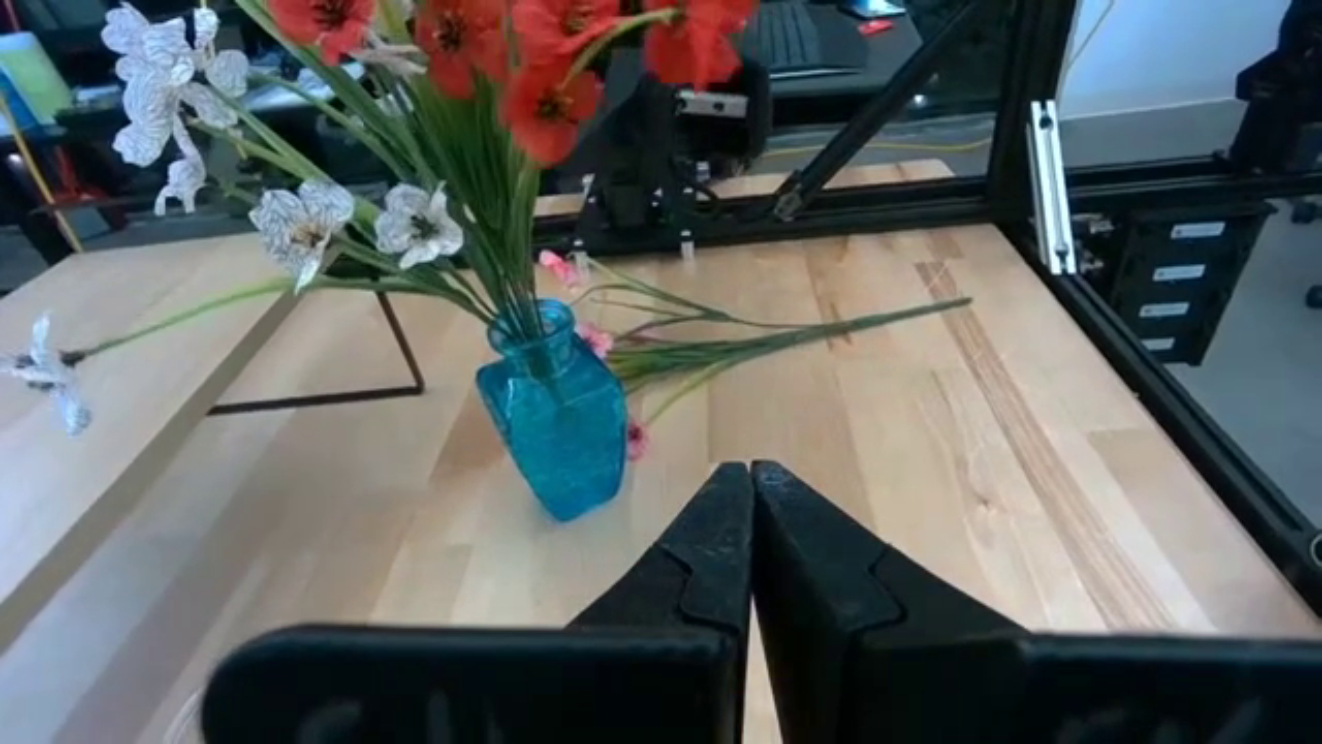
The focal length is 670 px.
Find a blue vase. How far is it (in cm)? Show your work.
Pixel: (552, 393)
Endpoints: (502, 438), (615, 377)
Size in the image = sqrt((615 - 502)^2 + (438 - 377)^2) = 128 px
Physical size: about 6.9 cm
Distance from the camera = focal length * physical size / size in the image = 670 * 6.9 / 128 = 36.1 cm
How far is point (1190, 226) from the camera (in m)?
0.634
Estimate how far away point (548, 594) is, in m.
0.370
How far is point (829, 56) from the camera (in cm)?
90.9
